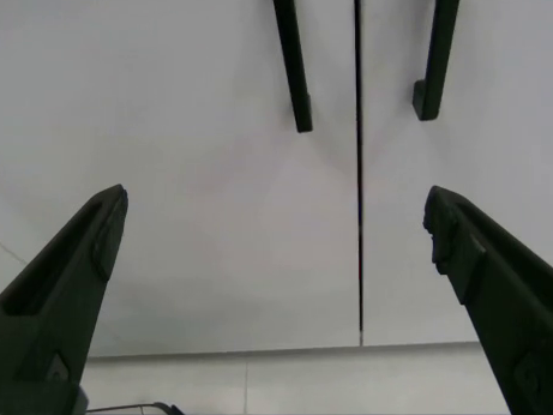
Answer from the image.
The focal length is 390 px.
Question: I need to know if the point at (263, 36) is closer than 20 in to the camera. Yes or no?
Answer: yes

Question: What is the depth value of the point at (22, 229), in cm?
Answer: about 38.6 cm

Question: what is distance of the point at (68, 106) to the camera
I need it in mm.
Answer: about 275 mm

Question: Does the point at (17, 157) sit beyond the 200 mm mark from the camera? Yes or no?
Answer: yes

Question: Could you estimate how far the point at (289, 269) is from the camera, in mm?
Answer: about 429 mm

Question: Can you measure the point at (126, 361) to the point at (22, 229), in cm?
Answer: about 40.2 cm

